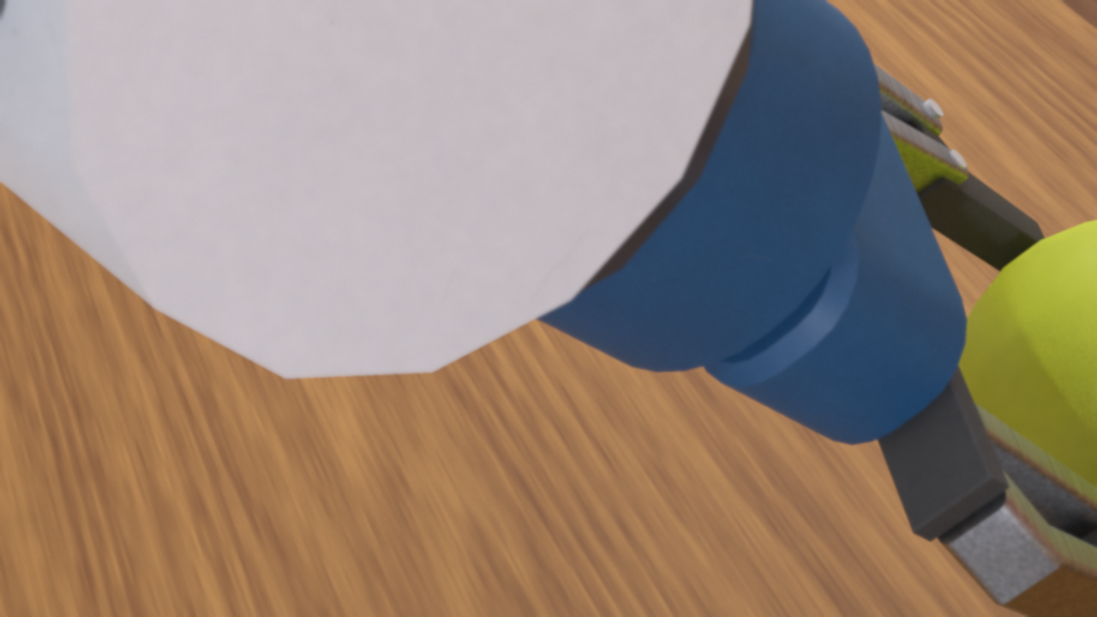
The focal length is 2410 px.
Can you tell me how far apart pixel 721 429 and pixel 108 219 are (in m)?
0.391

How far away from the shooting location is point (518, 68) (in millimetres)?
311

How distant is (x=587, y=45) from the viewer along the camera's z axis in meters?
0.317

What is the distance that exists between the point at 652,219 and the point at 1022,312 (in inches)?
5.47

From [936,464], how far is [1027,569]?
0.076 feet

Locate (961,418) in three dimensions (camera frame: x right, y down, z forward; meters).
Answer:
(0.069, 0.018, 0.404)

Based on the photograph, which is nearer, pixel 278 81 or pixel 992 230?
pixel 278 81

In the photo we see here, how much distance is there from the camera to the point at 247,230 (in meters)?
0.296

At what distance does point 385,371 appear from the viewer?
31.8cm

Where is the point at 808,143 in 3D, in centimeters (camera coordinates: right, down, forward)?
(4.0, -2.6, 37.2)

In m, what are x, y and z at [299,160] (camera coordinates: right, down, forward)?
(-0.031, -0.018, 0.296)

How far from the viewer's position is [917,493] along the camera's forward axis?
1.327 ft

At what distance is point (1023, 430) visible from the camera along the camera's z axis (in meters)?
0.463

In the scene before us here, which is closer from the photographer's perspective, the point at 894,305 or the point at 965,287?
the point at 894,305

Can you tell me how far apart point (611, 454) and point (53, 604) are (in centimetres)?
15.4

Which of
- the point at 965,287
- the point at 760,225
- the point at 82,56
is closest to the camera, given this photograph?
the point at 82,56

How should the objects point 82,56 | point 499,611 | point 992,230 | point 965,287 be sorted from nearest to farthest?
point 82,56 < point 992,230 < point 499,611 < point 965,287

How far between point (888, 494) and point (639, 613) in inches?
2.99

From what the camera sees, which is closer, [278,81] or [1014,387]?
[278,81]

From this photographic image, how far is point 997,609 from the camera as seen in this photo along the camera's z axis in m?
0.585

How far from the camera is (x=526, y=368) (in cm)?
69.5

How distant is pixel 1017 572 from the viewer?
0.403 metres

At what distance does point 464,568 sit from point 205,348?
5.58 inches
